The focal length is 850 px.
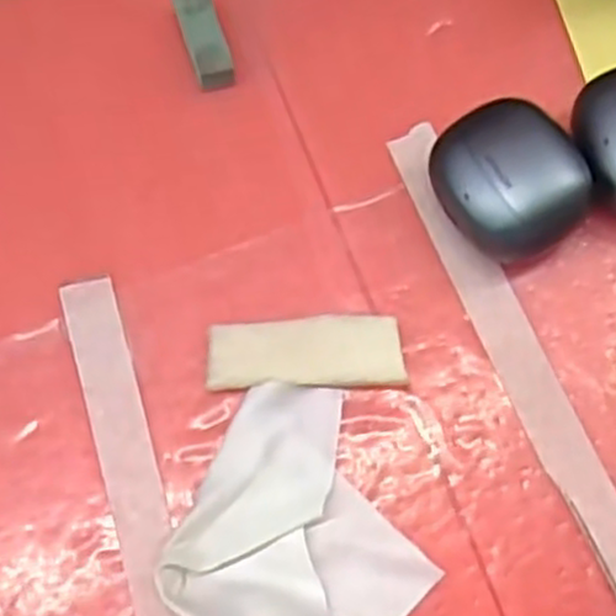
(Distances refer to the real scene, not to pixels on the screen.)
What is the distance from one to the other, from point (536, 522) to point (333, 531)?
7.1 centimetres

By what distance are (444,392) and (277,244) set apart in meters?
0.085

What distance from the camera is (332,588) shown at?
0.285 m

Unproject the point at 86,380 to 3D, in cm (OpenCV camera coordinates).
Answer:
(-8.0, 2.7, 31.7)

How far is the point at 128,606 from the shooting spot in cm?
29.4

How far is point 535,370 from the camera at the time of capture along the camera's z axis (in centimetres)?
30.4

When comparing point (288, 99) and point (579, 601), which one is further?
point (288, 99)

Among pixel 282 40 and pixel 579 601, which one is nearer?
pixel 579 601

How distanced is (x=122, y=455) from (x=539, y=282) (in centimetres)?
16.4

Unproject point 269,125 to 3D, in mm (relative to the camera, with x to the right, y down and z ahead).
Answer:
(-15, -72, 342)

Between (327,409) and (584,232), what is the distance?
0.119 m

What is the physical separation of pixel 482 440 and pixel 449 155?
102 millimetres

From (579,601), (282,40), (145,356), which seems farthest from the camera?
(282,40)

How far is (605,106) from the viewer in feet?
1.000

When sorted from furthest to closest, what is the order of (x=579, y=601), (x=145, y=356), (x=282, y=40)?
(x=282, y=40) → (x=145, y=356) → (x=579, y=601)

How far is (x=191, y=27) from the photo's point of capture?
1.111ft

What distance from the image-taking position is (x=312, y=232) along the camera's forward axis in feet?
1.076

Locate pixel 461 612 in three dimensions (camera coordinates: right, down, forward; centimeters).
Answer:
(5.2, 10.4, 28.3)

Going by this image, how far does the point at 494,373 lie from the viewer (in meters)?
0.306

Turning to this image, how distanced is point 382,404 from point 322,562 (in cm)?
5.9

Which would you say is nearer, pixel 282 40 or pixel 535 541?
pixel 535 541

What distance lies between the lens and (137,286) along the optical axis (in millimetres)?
327

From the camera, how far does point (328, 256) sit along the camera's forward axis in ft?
1.063
